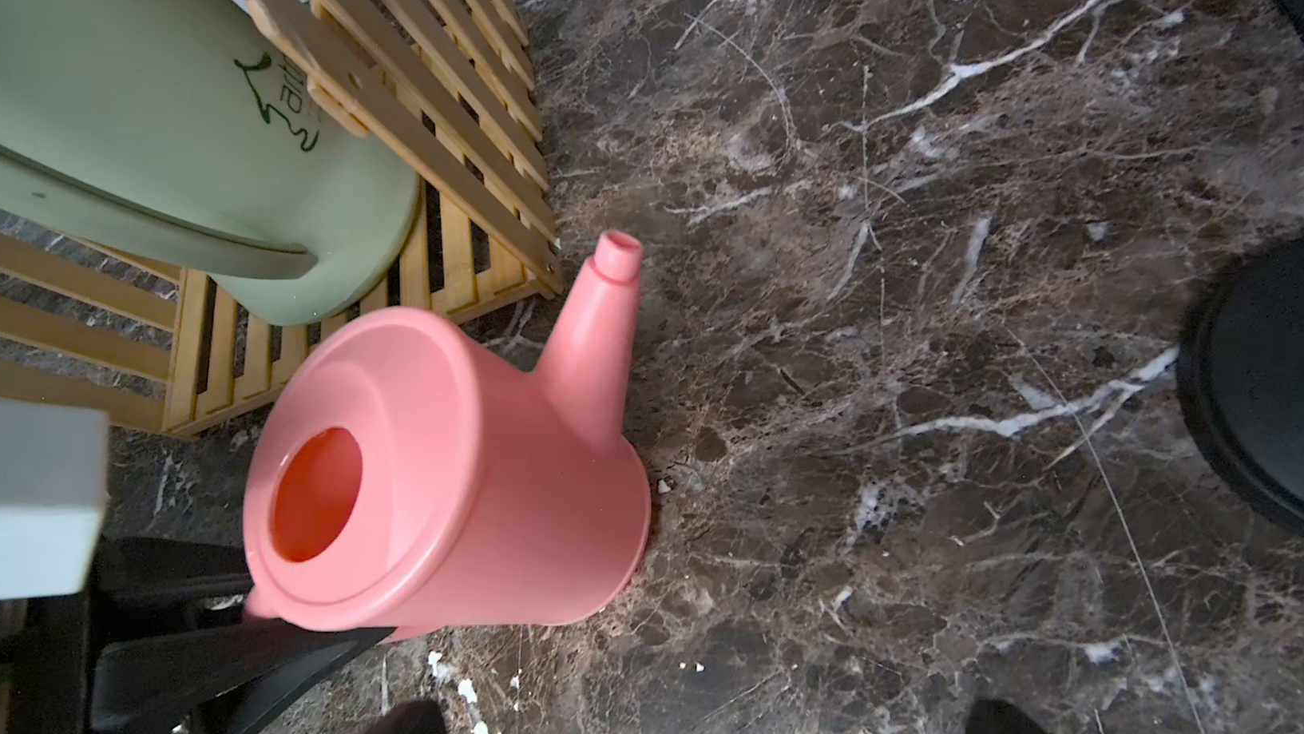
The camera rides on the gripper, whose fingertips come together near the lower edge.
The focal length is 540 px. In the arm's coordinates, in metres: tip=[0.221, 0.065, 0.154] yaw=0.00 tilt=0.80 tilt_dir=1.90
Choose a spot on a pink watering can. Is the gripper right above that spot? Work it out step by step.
Pink watering can: pixel (469, 470)
Where the gripper would land: (808, 641)
Gap right in the picture: about -0.072 m
Gap up in the picture: about 0.049 m
Picture right, in the arm's axes = (cos(yaw), sin(yaw)) = (cos(0.00), sin(0.00)) = (1.000, 0.000)
Picture up, in the arm's axes = (-sin(yaw), cos(yaw)) = (0.000, 1.000)
Move = gap right * picture right + gap up * picture up = -0.072 * (1.000, 0.000) + 0.049 * (0.000, 1.000) = (-0.072, 0.049) m
Target = tip + move = (0.221, 0.065) + (-0.072, 0.049) = (0.149, 0.114) m
Distance to move = sqrt((-0.072)^2 + 0.049^2) = 0.087 m
Lined up (within 0.02 m)? 0.087 >= 0.02, so no
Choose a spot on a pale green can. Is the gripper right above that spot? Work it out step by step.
Pale green can: pixel (128, 105)
Where the gripper would land: (808, 641)
Gap right in the picture: about -0.239 m
Gap up in the picture: about 0.190 m
Picture right, in the arm's axes = (cos(yaw), sin(yaw)) = (cos(0.00), sin(0.00)) = (1.000, 0.000)
Picture up, in the arm's axes = (-sin(yaw), cos(yaw)) = (0.000, 1.000)
Move = gap right * picture right + gap up * picture up = -0.239 * (1.000, 0.000) + 0.190 * (0.000, 1.000) = (-0.239, 0.190) m
Target = tip + move = (0.221, 0.065) + (-0.239, 0.190) = (-0.018, 0.255) m
Distance to move = sqrt((-0.239)^2 + 0.190^2) = 0.305 m
Lined up (within 0.02 m)? 0.305 >= 0.02, so no
